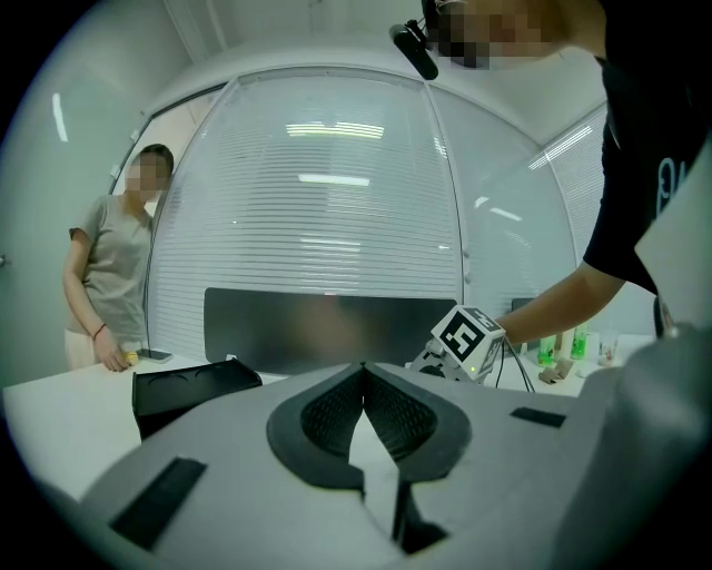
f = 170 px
Looking through the camera, the spot at pixel column 326, row 395 is about 67 mm away.
Measured from the camera, the spot at pixel column 330, row 377 is 85 mm away.
The depth of the spot at pixel column 481, row 226 is 580 mm.
Measured from the camera, the spot at pixel column 223, row 340 is 409 mm away.
The camera sees the spot at pixel column 488, row 286 at a depth of 562 mm.
Between the spot at pixel column 361, row 232 and the spot at pixel column 482, row 321, the one that lies farther from the camera is the spot at pixel column 361, row 232.
